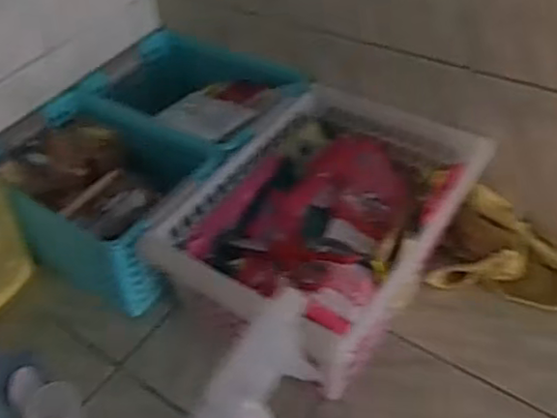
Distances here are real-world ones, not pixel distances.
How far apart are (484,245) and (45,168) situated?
51.3 centimetres

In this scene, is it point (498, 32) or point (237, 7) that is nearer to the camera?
point (498, 32)

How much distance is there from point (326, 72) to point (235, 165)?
177 mm

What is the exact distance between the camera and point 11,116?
0.767 m

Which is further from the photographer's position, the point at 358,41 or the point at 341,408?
the point at 358,41

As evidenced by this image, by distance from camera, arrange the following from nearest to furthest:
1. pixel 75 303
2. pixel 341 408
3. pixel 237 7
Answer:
pixel 341 408 < pixel 75 303 < pixel 237 7

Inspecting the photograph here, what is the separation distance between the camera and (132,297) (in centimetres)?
70.1

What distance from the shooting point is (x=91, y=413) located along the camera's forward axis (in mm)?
647

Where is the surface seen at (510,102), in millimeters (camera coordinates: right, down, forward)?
(243, -114, 675)

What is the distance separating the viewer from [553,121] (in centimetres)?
65.9

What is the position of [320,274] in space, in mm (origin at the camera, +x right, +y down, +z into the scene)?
(42, 66, 658)

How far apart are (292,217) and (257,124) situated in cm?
12.2

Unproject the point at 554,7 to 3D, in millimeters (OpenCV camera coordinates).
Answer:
(258, -190, 596)

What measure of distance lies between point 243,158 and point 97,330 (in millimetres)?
253

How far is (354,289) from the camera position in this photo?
0.649 meters

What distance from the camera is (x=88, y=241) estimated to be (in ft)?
2.200

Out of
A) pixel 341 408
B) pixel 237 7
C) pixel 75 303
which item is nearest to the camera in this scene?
pixel 341 408

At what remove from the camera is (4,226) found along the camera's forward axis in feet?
2.271

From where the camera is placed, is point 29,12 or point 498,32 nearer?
point 498,32

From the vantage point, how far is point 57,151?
84.1 centimetres

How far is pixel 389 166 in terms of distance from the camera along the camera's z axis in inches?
30.19

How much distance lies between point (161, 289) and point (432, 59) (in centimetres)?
40.0

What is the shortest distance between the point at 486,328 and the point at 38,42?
634 millimetres
